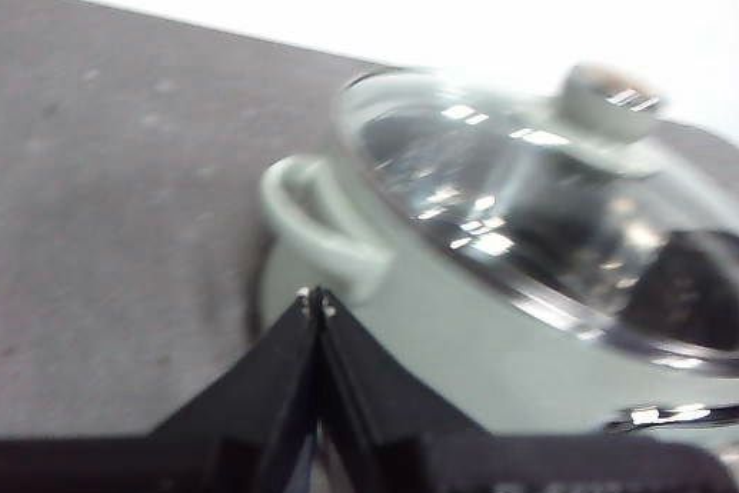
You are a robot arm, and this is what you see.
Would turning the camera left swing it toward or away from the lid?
away from
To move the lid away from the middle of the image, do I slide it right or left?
right
